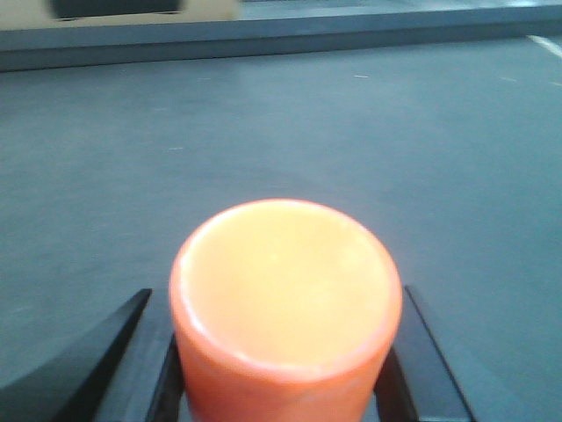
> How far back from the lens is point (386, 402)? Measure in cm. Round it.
9 cm
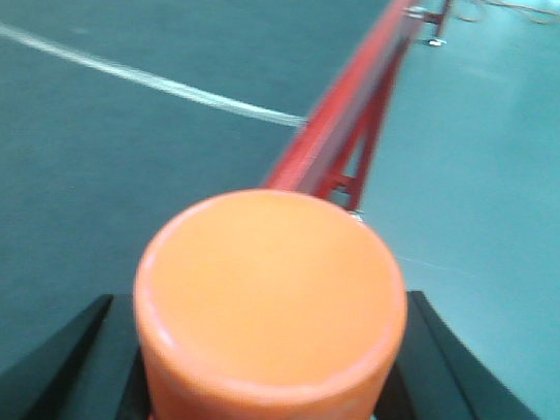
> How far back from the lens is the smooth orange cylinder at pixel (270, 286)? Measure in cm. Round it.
9 cm
